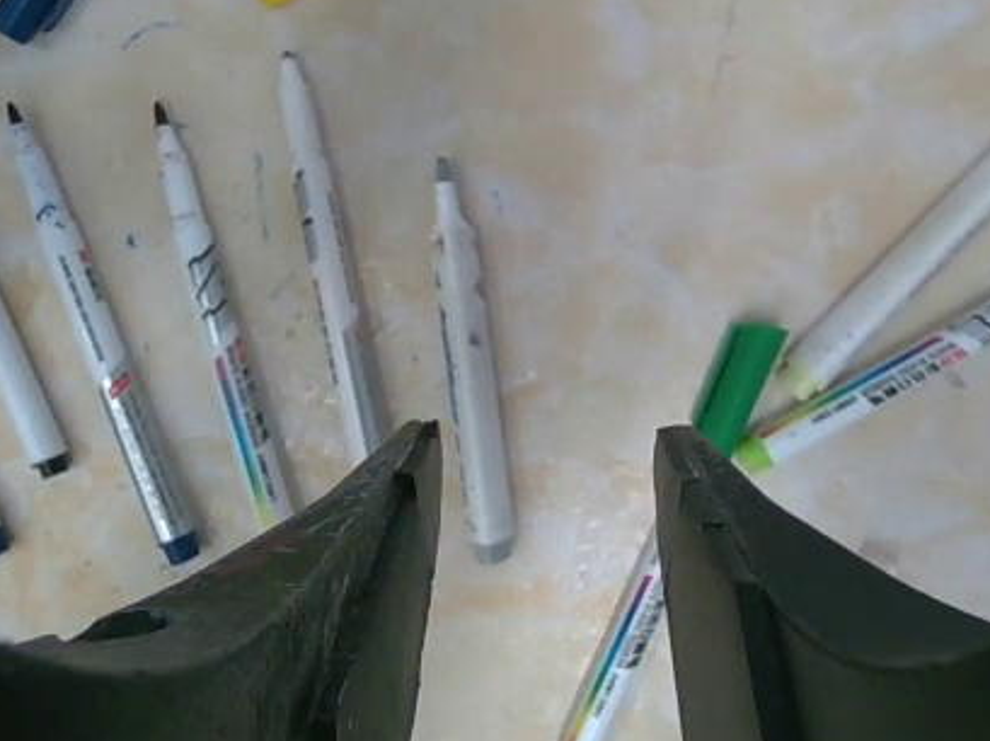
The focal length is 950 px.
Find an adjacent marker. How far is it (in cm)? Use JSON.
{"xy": [100, 340], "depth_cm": 25.9}
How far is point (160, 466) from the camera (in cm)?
26.2
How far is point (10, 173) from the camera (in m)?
0.27
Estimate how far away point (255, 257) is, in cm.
26.6
